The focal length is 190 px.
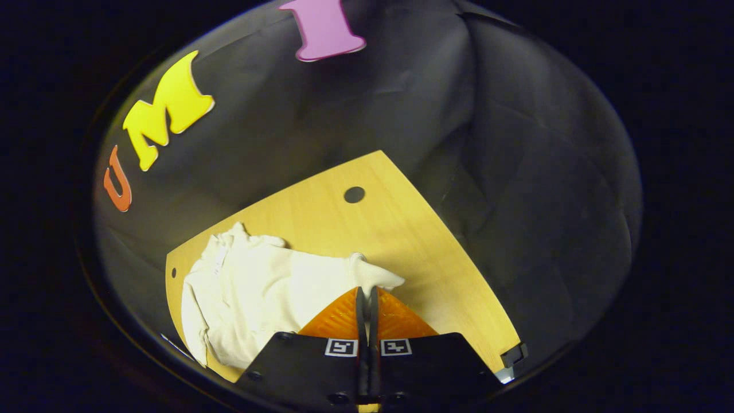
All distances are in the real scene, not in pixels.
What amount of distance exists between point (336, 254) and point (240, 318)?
1.026 feet

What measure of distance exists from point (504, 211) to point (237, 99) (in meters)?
0.906

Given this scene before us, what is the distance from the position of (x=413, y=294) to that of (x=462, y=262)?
0.390 ft

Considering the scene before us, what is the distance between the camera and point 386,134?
21.48 inches

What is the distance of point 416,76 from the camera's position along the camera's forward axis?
0.385 m

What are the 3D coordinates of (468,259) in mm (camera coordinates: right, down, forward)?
(198, 108, 316)

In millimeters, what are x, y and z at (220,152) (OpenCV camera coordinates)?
(-413, -188, 365)

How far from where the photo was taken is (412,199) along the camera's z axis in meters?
0.445

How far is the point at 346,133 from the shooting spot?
1.654ft

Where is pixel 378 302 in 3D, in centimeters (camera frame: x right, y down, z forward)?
(0.7, 7.0, 11.2)

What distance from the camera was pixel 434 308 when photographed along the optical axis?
0.899 ft

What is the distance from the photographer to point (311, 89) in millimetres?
350

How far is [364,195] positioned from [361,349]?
437 millimetres

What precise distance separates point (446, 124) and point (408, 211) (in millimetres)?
397

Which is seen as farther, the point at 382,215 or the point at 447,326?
the point at 382,215

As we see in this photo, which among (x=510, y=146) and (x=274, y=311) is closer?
(x=274, y=311)

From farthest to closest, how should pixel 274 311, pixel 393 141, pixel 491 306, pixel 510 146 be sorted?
1. pixel 393 141
2. pixel 510 146
3. pixel 274 311
4. pixel 491 306

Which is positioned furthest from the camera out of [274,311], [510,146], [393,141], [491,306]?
[393,141]

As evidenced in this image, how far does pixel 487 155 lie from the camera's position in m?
0.523

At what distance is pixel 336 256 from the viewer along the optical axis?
0.383 meters

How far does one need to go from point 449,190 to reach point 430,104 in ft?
1.780

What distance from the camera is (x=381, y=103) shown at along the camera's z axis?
17.74 inches
